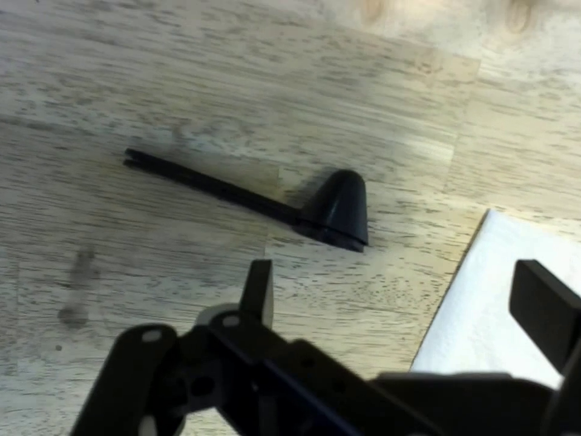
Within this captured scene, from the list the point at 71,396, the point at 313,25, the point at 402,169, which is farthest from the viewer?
the point at 71,396

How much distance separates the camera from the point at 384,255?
8.82 inches

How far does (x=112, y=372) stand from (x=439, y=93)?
0.176 metres

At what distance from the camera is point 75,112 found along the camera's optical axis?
0.196 m

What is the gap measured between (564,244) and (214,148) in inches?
7.34

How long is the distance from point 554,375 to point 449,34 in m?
0.196

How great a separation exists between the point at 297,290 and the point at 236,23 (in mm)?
128

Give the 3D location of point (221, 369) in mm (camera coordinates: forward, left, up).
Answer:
(115, 18, -39)

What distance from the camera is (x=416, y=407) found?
0.282 ft

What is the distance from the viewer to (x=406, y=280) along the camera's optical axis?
229 mm

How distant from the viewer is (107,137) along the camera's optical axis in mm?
199

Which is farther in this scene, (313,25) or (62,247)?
(62,247)

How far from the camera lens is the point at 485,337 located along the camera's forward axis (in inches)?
9.37

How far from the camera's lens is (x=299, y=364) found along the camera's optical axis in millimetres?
90

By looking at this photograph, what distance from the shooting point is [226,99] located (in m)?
0.197

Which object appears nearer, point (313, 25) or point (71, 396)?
point (313, 25)

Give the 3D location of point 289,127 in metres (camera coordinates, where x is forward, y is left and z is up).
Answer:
(0.203, 0.000, 0.041)

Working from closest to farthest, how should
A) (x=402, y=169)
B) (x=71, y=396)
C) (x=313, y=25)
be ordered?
(x=313, y=25) → (x=402, y=169) → (x=71, y=396)

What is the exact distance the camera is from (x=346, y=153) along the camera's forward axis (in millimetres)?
208

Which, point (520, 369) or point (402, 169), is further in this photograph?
point (520, 369)

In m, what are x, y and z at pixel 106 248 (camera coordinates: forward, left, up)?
(0.214, 0.086, -0.014)

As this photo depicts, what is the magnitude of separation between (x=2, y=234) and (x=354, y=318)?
173 mm

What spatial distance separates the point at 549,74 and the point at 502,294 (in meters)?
0.112
